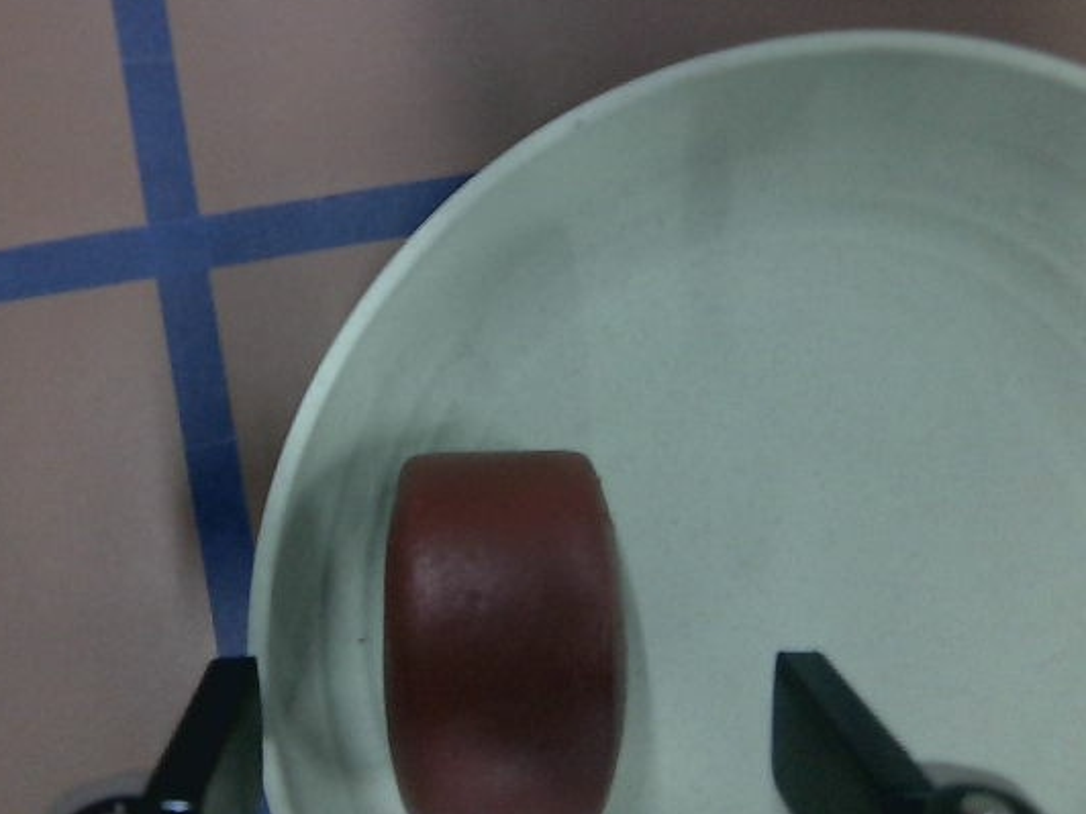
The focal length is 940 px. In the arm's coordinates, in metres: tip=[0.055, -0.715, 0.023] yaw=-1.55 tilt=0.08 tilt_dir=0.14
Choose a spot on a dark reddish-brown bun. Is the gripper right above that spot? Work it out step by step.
Dark reddish-brown bun: at (507, 643)
Where the gripper would land: (511, 686)
Offset right in the picture ≈ -0.003 m
Offset up in the picture ≈ 0.015 m
Picture right, in the arm's axes = (cos(yaw), sin(yaw)) = (cos(-1.55), sin(-1.55)) = (0.021, -1.000)
Picture up, in the arm's axes = (-sin(yaw), cos(yaw)) = (1.000, 0.021)
Move = offset right × picture right + offset up × picture up = -0.003 × (0.021, -1.000) + 0.015 × (1.000, 0.021) = (0.015, 0.003) m
Target = tip + move = (0.055, -0.715) + (0.015, 0.003) = (0.070, -0.712) m
Distance to move = √(0.015² + 0.003²) = 0.015 m
Lined up (within 0.02 m)? 0.015 < 0.02, so yes
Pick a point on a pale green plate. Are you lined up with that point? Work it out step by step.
Pale green plate: at (799, 304)
Where the gripper would land: (511, 686)
Offset right in the picture ≈ 0.053 m
Offset up in the picture ≈ 0.064 m
Picture right, in the arm's axes = (cos(yaw), sin(yaw)) = (cos(-1.55), sin(-1.55)) = (0.021, -1.000)
Picture up, in the arm's axes = (-sin(yaw), cos(yaw)) = (1.000, 0.021)
Move = offset right × picture right + offset up × picture up = 0.053 × (0.021, -1.000) + 0.064 × (1.000, 0.021) = (0.065, -0.052) m
Target = tip + move = (0.055, -0.715) + (0.065, -0.052) = (0.120, -0.767) m
Distance to move = √(0.065² + (-0.052)²) = 0.083 m
Lined up (within 0.02 m)? 0.083 ≥ 0.02, so no
